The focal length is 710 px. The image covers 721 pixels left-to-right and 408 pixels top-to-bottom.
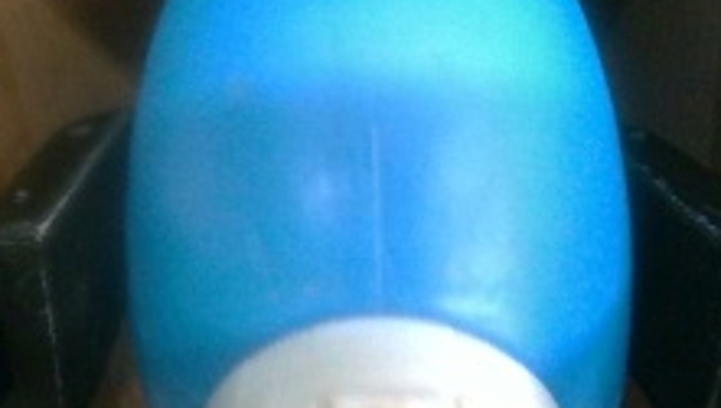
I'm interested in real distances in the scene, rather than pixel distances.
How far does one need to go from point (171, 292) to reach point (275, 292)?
1.2 centimetres

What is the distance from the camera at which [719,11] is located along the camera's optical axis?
0.298 ft

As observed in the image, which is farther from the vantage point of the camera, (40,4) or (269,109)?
(40,4)

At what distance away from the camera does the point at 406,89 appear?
0.218 feet

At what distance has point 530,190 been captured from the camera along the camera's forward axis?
0.227ft

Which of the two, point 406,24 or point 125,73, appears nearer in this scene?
point 406,24

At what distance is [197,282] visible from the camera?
0.227ft

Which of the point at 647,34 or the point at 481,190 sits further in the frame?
the point at 647,34

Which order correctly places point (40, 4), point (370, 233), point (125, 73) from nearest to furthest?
point (370, 233), point (40, 4), point (125, 73)

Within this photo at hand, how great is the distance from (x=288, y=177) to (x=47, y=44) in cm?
4.8

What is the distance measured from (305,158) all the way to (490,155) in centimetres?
1.7

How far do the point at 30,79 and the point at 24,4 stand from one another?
0.019 meters

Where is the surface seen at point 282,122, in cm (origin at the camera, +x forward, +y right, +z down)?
(6.7, -0.8, -0.8)

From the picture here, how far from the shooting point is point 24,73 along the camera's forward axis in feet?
0.259

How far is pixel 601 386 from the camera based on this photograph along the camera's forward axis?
0.246 ft

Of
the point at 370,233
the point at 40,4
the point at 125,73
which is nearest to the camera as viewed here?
the point at 370,233

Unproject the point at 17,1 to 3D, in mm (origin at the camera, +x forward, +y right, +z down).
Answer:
(90, -47, -28)

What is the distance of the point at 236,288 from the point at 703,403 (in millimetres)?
49

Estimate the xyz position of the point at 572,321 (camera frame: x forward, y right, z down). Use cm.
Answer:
(7.1, 2.0, 1.1)

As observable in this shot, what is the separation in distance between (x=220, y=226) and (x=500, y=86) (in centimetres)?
3.0

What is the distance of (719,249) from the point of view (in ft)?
0.236

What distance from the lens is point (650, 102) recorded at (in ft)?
0.373

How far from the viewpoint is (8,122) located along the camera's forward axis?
0.074 metres
